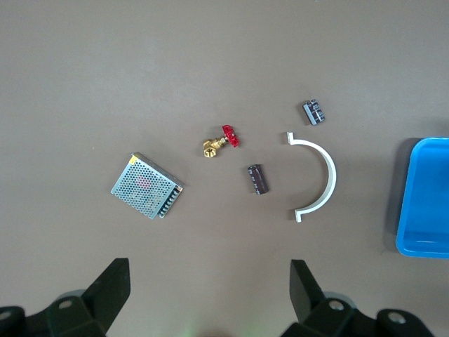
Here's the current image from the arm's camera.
Report the distance the dark cylindrical capacitor at (255, 170) lies ahead of the fingertips along the gripper's heading. No need to be exact.
42 cm

Gripper needs to face the dark cylindrical capacitor at (255, 170). What's the shift across and up/down? No need to be exact.
Right 7 cm; up 3 cm

